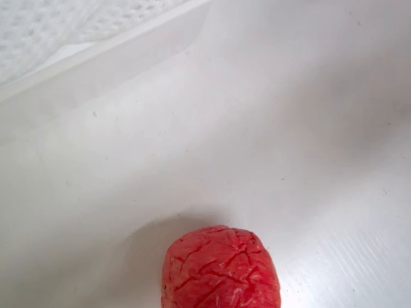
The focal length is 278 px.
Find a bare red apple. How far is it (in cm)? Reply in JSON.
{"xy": [220, 292], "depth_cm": 14.2}
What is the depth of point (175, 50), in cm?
22.7
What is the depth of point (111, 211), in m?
0.20
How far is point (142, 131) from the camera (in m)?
0.21
